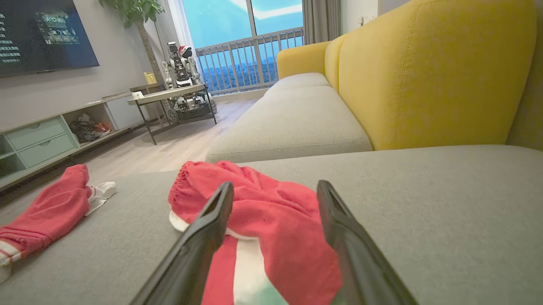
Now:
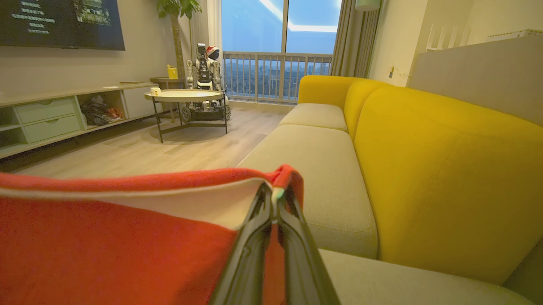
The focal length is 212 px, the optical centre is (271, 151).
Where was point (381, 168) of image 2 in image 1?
[361, 88]
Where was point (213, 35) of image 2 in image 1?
[181, 34]
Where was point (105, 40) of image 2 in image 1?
[77, 59]
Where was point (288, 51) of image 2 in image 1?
[259, 34]
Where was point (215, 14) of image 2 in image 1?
[179, 14]
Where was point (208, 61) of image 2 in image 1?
[183, 59]
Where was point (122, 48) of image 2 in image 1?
[96, 64]
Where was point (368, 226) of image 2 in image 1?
[360, 136]
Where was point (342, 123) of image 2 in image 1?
[323, 82]
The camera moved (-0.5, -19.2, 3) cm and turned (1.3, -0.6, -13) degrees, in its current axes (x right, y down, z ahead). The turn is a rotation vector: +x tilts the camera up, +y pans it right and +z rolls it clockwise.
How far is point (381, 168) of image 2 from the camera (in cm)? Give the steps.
Same point in image 1: (361, 88)
Lens distortion: small
Corrected for the turn = (361, 88) rotated by (-1.3, 0.6, 13) degrees = (374, 115)
Parallax in y = 115 - 168 = -53 px
Pixels from centre = 115 - 151 = -36 px
Depth = (focal length × move down - pixels from centre × move ahead) / parallax = (212 × (-19.2) - (-36) × 3) / (-53) = (-4070.4 - (-108)) / (-53) = -3962.4 / (-53) = 74.8 cm
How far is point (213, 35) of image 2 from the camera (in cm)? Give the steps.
Same point in image 1: (181, 34)
Lens distortion: small
Corrected for the turn = (181, 34) rotated by (-1.3, 0.6, 13) degrees = (212, 24)
Parallax in y = 24 - 35 = -11 px
Pixels from centre = 24 - 151 = -127 px
Depth = (focal length × move down - pixels from centre × move ahead) / parallax = (212 × (-19.2) - (-127) × 3) / (-11) = (-4070.4 - (-381)) / (-11) = -3689.4 / (-11) = 335.4 cm
